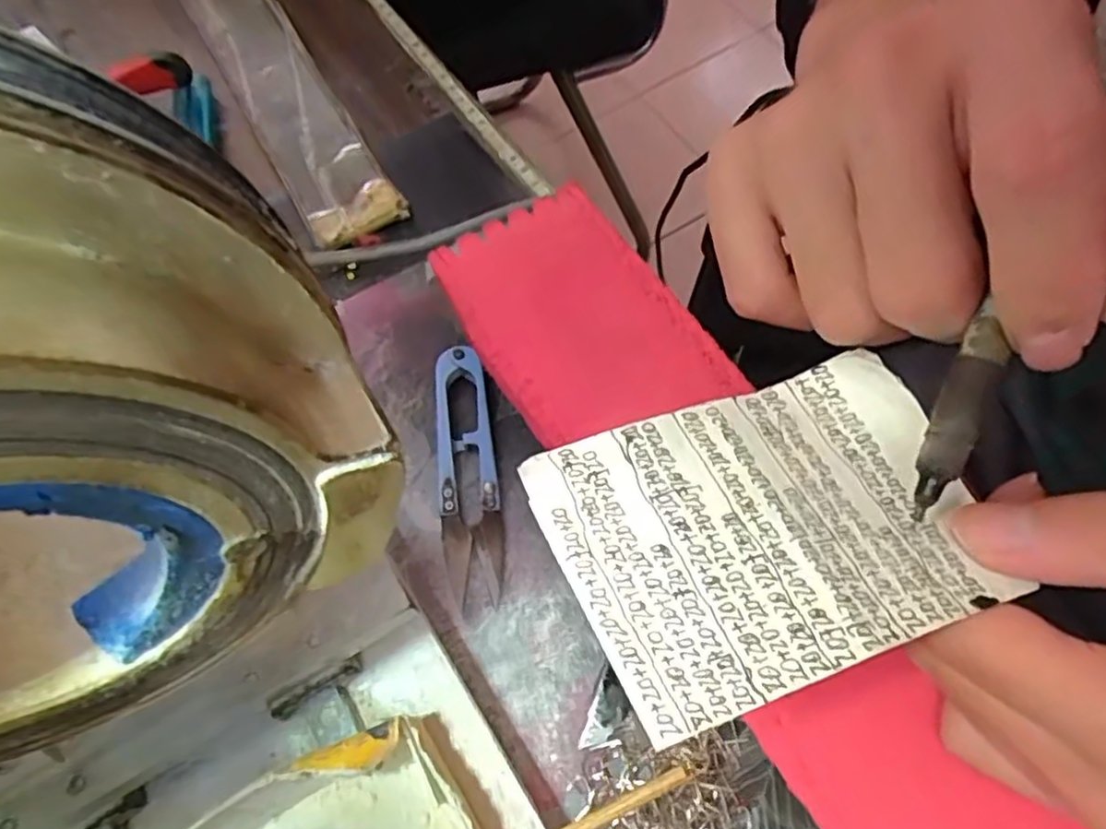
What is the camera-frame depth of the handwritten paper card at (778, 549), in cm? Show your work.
Opposite edges: (598, 641), (962, 483)
Real size parallel to the image plane ≈ 9.1 cm
Size in the image = √((962 − 598)² + (641 − 483)²) = 397 px
Focal length ≈ 680 px
Distance = focal length × real size / size in the image = 680 × 9.1 / 397 = 15.6 cm
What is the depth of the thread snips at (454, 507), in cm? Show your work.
Opposite edges: (445, 350), (473, 614)
Real size parallel to the image plane ≈ 10.0 cm
Size in the image = √((473 − 445)² + (614 − 350)²) = 265 px
Distance = focal length × real size / size in the image = 680 × 10.0 / 265 = 25.7 cm
